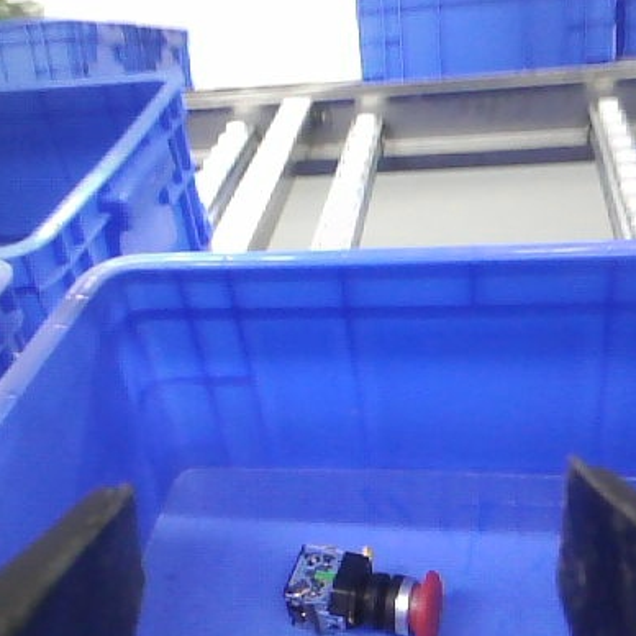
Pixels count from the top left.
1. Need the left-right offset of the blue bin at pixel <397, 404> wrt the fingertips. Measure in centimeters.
3.3 centimeters right
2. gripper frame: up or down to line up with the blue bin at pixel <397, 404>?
down
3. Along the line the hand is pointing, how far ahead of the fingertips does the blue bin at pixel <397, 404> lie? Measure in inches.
13.1 inches
